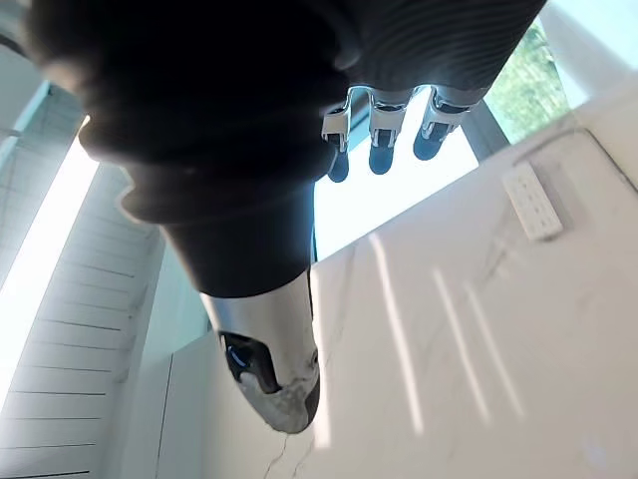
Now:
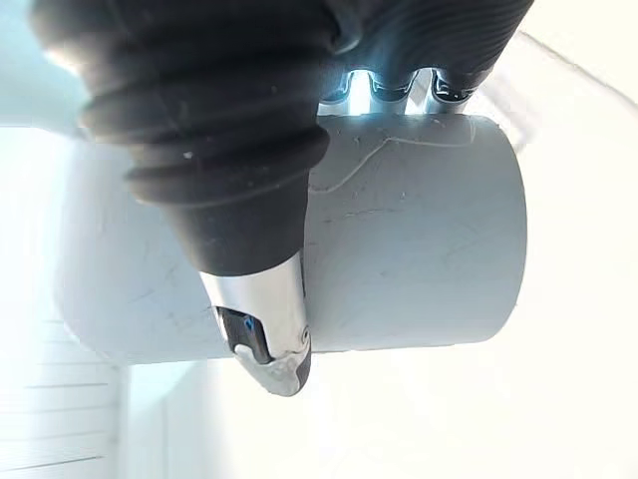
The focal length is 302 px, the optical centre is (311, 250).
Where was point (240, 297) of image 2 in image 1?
moved
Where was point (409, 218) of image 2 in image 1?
out of view
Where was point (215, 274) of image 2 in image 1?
on the gripper
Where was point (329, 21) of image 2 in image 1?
on the gripper
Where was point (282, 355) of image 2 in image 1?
on the gripper
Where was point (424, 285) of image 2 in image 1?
out of view
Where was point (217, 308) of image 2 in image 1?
on the gripper
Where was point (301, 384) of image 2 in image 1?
on the gripper
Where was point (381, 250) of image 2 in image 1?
out of view
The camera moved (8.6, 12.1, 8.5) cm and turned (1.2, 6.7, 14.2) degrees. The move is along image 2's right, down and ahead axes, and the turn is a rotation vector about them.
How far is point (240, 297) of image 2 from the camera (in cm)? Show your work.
In image 1: it moved, so can't triangulate
Depth: about 6.7 cm
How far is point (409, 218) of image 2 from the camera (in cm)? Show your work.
In image 1: out of view, so can't triangulate
Depth: about 8.3 cm
